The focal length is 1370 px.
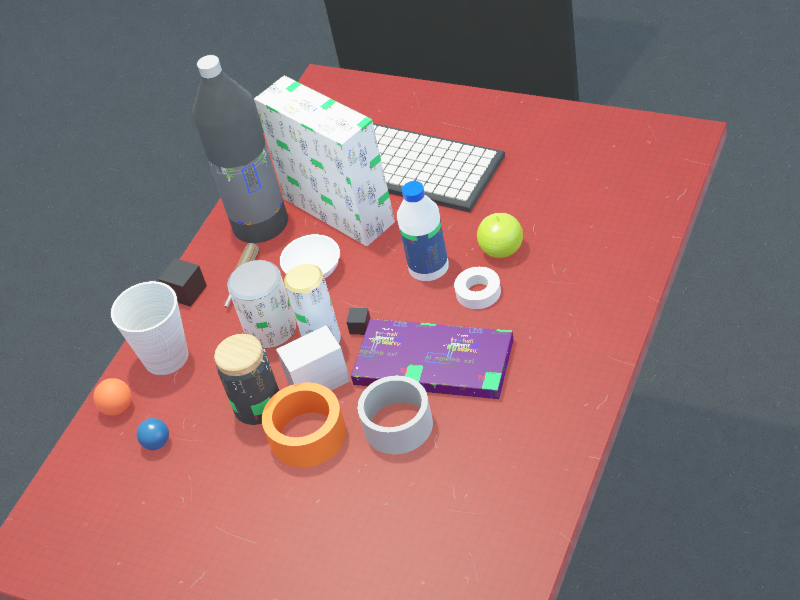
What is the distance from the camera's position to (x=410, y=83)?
2265 mm

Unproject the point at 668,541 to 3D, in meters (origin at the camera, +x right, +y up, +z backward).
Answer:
(0.514, -0.462, -2.617)

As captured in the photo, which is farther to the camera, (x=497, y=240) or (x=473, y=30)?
(x=473, y=30)

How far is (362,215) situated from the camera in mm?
1983

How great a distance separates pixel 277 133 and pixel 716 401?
1.255 meters

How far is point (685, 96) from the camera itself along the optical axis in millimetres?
3460

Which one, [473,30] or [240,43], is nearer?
[473,30]

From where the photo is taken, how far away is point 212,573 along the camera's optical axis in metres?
1.686

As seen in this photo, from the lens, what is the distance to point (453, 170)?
208.2cm

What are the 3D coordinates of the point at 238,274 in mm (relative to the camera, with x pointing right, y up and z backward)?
(-221, 35, -1871)

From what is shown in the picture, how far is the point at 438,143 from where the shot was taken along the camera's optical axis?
2.130 meters

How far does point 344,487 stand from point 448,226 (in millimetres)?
472

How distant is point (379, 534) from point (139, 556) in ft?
1.004

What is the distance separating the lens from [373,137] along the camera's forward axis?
1922 millimetres

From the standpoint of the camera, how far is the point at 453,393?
5.940 ft

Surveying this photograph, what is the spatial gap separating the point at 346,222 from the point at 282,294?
0.202 m

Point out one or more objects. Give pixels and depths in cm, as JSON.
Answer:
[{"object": "box", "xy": [326, 159], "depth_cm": 193.6}, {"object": "jar", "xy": [245, 376], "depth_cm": 175.5}]
